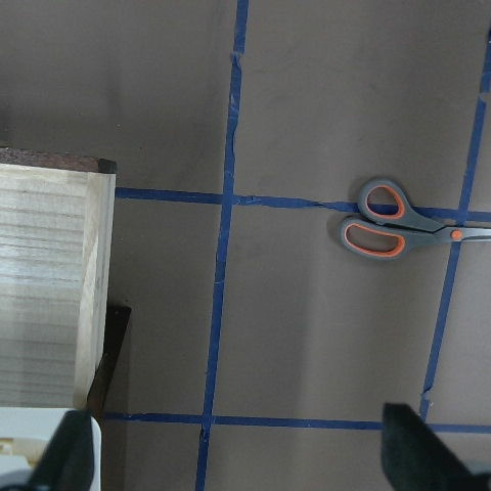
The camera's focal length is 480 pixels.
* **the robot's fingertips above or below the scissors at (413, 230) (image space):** below
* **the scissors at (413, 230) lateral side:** right
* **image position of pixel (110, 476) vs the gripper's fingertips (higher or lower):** lower
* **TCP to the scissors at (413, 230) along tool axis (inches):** 13
